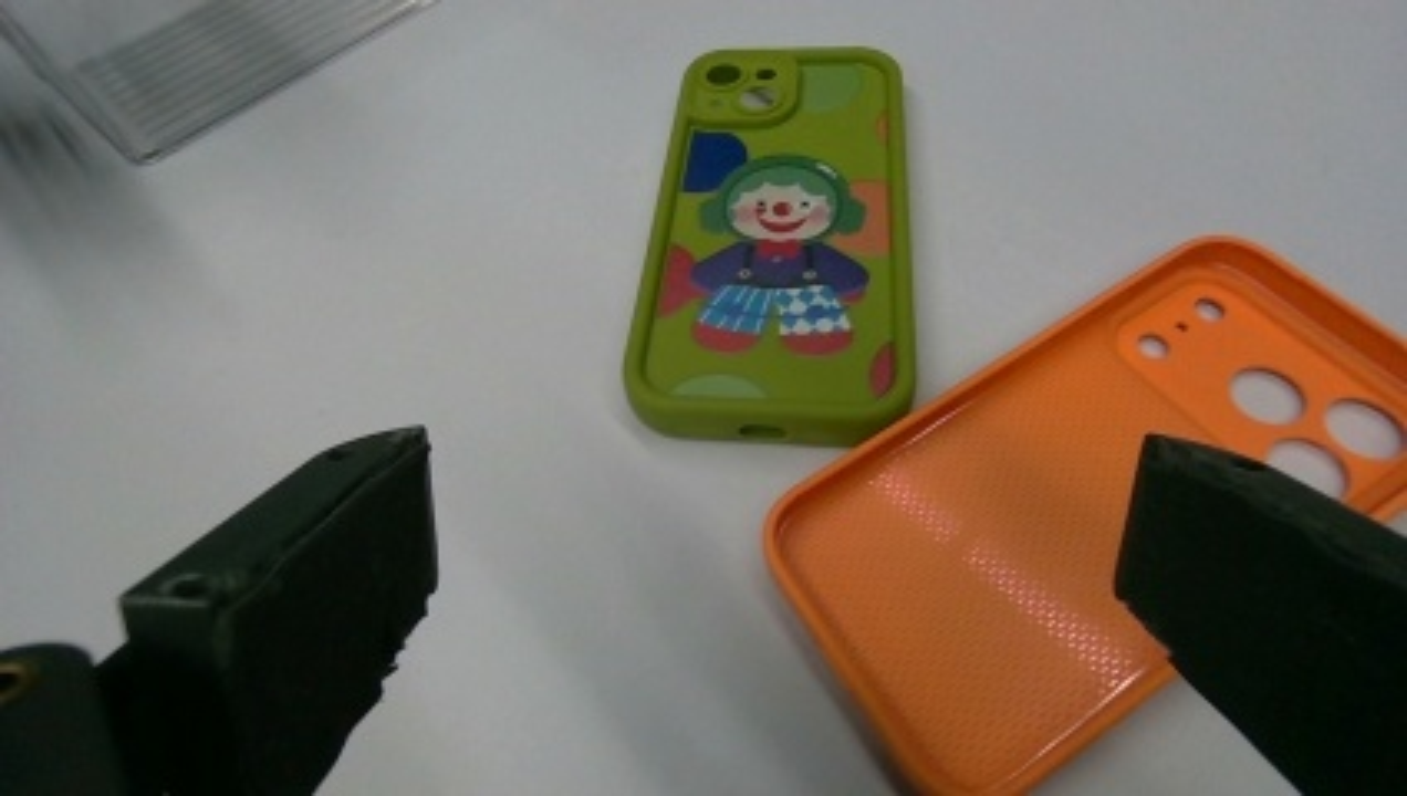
Question: Camera-to-orange case near column 944, row 538 range in metres? Digits only.
Answer: 0.165

Question: Does the green case near column 768, row 353 fit in 0.1 m of space side to side? Yes or no?
Answer: yes

